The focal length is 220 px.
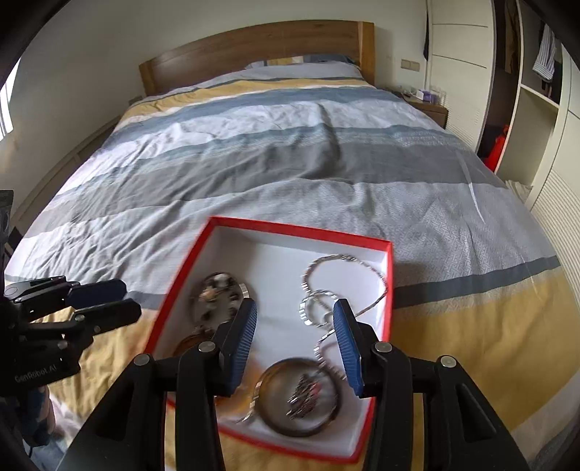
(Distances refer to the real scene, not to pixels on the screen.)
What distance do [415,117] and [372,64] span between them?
1.14 metres

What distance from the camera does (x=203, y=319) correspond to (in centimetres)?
21.0

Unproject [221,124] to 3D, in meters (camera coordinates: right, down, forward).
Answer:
(-0.224, -0.362, 0.644)

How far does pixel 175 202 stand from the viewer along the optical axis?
354mm

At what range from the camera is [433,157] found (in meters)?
0.37

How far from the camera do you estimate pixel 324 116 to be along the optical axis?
1.841 feet

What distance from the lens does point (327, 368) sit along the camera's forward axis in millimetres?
170

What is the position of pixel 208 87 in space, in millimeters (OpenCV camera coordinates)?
(-508, -929, 1115)

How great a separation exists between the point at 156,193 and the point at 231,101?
746 mm

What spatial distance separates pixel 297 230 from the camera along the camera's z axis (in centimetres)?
23.5

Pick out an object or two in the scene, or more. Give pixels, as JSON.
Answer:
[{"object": "silver chain", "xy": [344, 285]}, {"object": "metal bangle", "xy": [297, 395]}]

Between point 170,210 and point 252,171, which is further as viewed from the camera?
point 252,171

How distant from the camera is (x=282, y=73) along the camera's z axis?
3.728ft

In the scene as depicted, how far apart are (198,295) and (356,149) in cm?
37.9

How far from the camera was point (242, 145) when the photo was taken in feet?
1.56

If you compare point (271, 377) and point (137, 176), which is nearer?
point (271, 377)

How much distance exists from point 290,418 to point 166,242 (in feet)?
0.91
